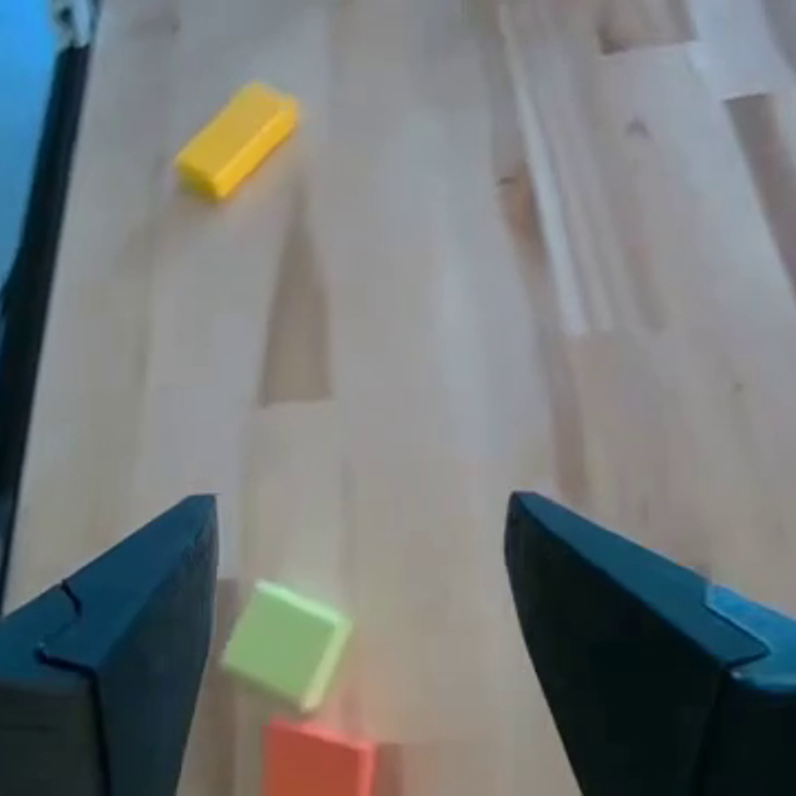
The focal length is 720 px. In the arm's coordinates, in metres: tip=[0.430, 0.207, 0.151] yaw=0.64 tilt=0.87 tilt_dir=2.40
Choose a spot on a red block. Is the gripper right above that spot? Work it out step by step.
Red block: at (321, 759)
Spot straight below the gripper: (430, 664)
Gap right in the image: about -0.032 m
Gap up in the image: about -0.030 m
Image right, in the arm's axes = (cos(yaw), sin(yaw)) = (cos(0.64), sin(0.64)) = (0.802, 0.597)
Image up, in the arm's axes = (-sin(yaw), cos(yaw)) = (-0.597, 0.802)
Move = gap right * image right + gap up * image up = -0.032 * (0.802, 0.597) + (-0.030) * (-0.597, 0.802) = (-0.008, -0.043) m
Target = tip + move = (0.430, 0.207) + (-0.008, -0.043) = (0.422, 0.164) m
Length of the move = sqrt((-0.008)^2 + (-0.043)^2) = 0.044 m
Lined up (within 0.02 m)? 0.044 >= 0.02, so no
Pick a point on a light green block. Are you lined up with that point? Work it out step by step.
Light green block: at (288, 637)
Spot straight below the gripper: (430, 664)
Gap right in the image: about -0.041 m
Gap up in the image: about 0.005 m
Image right, in the arm's axes = (cos(yaw), sin(yaw)) = (cos(0.64), sin(0.64)) = (0.802, 0.597)
Image up, in the arm's axes = (-sin(yaw), cos(yaw)) = (-0.597, 0.802)
Move = gap right * image right + gap up * image up = -0.041 * (0.802, 0.597) + 0.005 * (-0.597, 0.802) = (-0.036, -0.020) m
Target = tip + move = (0.430, 0.207) + (-0.036, -0.020) = (0.394, 0.187) m
Length of the move = sqrt((-0.036)^2 + (-0.020)^2) = 0.041 m
Lined up (within 0.02 m)? 0.041 >= 0.02, so no
